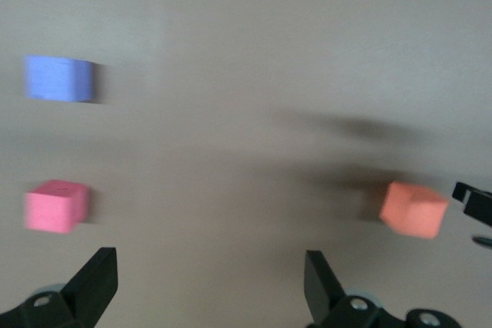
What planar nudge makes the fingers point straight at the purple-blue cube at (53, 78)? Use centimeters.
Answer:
left by 23.2 / up by 13.2
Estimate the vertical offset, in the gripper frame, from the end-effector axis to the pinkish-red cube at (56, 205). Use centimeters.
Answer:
down by 5.1
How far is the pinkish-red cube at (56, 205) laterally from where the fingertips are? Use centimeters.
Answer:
left by 25.1
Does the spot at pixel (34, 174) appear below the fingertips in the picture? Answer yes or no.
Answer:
no
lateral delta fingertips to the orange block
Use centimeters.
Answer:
right by 28.0
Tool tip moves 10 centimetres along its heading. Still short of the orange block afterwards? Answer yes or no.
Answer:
yes
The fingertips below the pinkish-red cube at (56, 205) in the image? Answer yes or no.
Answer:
yes
